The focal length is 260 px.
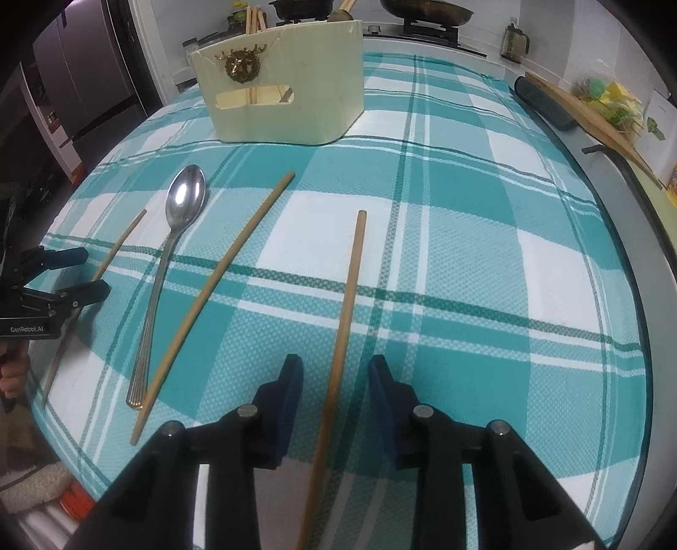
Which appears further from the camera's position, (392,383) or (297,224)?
(297,224)

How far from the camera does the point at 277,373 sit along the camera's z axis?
0.124 metres

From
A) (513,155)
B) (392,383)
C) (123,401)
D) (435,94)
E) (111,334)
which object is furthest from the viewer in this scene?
(435,94)

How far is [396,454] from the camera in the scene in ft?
0.206

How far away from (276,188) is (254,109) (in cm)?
10.2

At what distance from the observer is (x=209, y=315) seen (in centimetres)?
14.1

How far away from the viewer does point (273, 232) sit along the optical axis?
0.168 metres

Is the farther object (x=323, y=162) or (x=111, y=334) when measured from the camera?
(x=323, y=162)

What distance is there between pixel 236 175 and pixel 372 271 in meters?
0.156

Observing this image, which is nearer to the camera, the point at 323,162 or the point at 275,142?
the point at 323,162

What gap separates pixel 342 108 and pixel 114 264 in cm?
25.6

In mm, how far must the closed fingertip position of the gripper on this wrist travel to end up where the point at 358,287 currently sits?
44

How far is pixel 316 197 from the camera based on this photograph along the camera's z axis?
182 millimetres

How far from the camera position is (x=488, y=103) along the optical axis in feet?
0.945

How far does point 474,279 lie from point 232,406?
153 millimetres

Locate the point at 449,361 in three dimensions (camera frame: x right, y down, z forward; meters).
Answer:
(0.059, 0.035, 0.120)

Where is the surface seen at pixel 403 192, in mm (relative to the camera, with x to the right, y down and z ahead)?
(52, -75, 179)

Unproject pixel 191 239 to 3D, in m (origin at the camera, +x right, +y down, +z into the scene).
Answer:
(-0.109, -0.041, 0.173)

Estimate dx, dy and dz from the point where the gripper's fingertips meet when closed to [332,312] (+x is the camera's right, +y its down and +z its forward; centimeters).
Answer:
(-0.2, -2.6, 0.9)

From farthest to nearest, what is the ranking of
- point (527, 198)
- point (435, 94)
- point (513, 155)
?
point (435, 94), point (513, 155), point (527, 198)

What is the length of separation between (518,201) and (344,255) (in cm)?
16.4

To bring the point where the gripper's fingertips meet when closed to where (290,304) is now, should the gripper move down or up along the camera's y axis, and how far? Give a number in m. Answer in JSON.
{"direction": "up", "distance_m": 0.030}

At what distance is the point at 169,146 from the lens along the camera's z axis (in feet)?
0.886

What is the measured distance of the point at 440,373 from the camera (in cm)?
11.8

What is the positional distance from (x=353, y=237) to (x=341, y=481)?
138mm

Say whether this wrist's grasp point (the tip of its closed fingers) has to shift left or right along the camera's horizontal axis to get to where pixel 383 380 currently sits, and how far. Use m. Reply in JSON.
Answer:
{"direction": "right", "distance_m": 0.018}

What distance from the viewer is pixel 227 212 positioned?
0.182 meters
